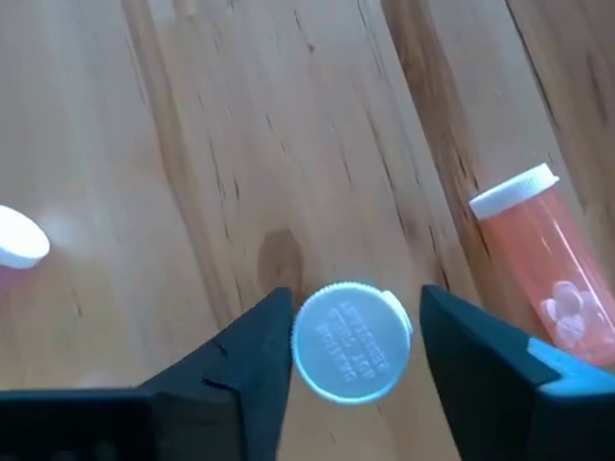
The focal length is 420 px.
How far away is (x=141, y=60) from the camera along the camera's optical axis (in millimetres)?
166

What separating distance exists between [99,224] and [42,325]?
45 millimetres

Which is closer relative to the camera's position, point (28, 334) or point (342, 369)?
point (342, 369)

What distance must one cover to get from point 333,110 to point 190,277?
0.082 metres

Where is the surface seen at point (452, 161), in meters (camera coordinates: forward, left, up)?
(0.149, -0.053, 0.025)

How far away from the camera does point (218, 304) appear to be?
0.156 meters

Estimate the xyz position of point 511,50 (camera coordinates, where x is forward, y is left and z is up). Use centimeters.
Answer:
(14.8, -7.5, 6.6)

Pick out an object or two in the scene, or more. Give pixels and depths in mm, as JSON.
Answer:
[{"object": "red-orange bottle", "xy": [554, 268], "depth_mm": 137}]

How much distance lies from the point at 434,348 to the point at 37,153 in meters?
0.166

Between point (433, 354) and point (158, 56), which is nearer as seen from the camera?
point (433, 354)

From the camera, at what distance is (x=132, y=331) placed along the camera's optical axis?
15.9 centimetres

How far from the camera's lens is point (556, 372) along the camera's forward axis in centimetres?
6.1

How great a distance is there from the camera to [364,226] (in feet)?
0.496

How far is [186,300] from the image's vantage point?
0.158m

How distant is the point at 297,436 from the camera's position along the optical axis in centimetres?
15.0

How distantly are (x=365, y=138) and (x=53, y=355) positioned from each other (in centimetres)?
14.5

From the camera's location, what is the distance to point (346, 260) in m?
0.151
